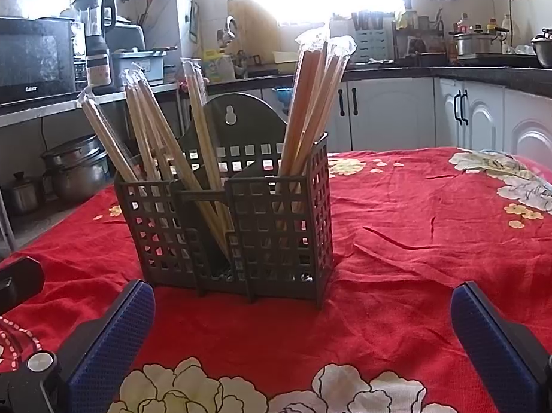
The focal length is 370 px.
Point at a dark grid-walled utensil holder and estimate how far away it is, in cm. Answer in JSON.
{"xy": [281, 237], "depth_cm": 27.0}
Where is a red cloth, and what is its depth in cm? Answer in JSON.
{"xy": [420, 226], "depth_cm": 36.8}
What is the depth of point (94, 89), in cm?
117.0
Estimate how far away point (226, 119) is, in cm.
32.7
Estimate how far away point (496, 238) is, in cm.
31.4
